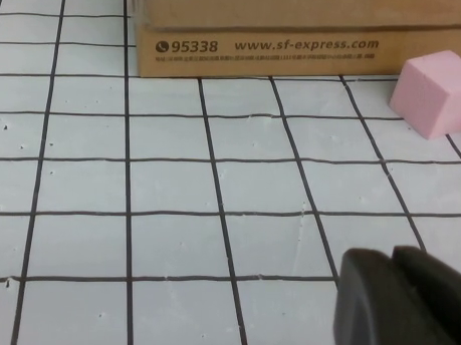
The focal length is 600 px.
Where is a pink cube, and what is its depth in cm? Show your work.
Pixel: (432, 96)
Edge pixels: (431, 54), (431, 137)
Span in pixels = 137 - 54 = 83 px
Actual span ≈ 5.2 cm
Depth = focal length · actual span / span in pixels = 600 · 5.2 / 83 = 37.6 cm
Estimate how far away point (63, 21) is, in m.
0.463
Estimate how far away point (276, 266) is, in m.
0.295
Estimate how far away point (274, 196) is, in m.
0.330
